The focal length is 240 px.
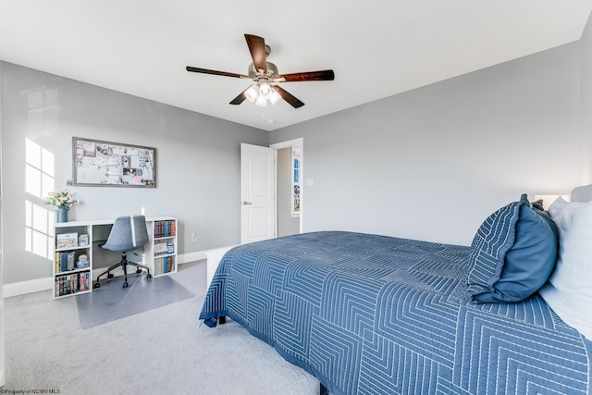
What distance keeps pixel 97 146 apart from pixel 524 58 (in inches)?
188

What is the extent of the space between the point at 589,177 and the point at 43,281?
528 cm

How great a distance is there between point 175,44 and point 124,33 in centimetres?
38

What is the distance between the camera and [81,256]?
2699 mm

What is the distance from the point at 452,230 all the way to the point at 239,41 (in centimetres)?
291

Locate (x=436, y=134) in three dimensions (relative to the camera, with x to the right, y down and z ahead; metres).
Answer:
(1.66, -0.74, 2.85)

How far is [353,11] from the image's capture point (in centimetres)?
177

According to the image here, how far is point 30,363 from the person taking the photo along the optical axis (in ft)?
5.07

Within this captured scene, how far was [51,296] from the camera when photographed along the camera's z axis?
2.54 meters

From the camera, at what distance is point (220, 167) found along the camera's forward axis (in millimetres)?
4227

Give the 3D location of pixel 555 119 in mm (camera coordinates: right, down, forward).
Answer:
(2333, -699, 2170)

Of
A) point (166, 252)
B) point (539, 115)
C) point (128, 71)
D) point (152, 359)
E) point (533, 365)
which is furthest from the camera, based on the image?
point (166, 252)

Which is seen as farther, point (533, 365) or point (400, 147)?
point (400, 147)

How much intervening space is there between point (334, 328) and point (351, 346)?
0.34 feet

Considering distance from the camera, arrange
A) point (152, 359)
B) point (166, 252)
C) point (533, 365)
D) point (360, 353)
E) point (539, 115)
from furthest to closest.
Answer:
point (166, 252)
point (539, 115)
point (152, 359)
point (360, 353)
point (533, 365)

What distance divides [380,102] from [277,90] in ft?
5.62

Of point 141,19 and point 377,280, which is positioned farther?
point 141,19

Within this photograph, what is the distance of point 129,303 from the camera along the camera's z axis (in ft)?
7.87

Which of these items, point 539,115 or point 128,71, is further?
point 128,71

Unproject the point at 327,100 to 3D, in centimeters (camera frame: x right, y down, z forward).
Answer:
(45, -136, 338)

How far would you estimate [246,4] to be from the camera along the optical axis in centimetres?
170

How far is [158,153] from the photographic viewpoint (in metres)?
3.54

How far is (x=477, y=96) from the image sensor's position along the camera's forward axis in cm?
256
